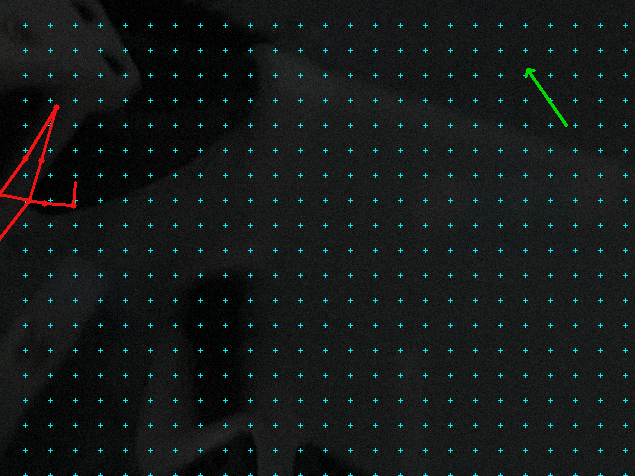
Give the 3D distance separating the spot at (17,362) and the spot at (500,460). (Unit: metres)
0.155 metres
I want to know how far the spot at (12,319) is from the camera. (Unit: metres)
0.268 metres
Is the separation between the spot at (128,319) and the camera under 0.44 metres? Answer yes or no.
yes
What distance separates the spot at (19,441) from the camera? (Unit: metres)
0.249 metres
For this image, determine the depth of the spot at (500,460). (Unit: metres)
0.263 metres
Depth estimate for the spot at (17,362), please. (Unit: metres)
0.256 metres
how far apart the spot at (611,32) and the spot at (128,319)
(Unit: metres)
0.280 metres
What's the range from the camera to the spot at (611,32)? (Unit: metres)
0.417 metres
